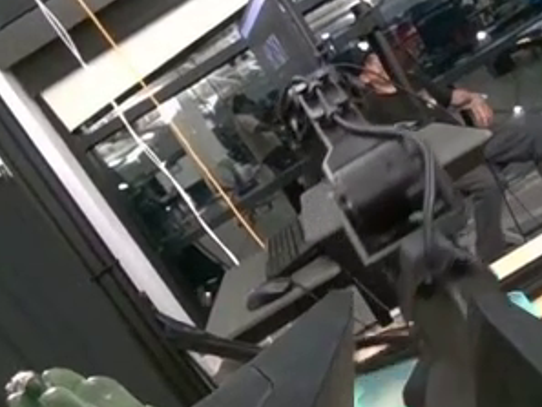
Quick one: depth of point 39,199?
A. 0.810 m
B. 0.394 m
A
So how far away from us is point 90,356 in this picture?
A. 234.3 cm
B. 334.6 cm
B
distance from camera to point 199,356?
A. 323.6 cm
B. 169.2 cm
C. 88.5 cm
C
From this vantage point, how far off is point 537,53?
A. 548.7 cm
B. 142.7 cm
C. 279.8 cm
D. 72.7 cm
C
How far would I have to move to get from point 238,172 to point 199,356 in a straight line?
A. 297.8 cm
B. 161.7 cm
A
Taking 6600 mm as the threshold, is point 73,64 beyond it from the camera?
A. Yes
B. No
B
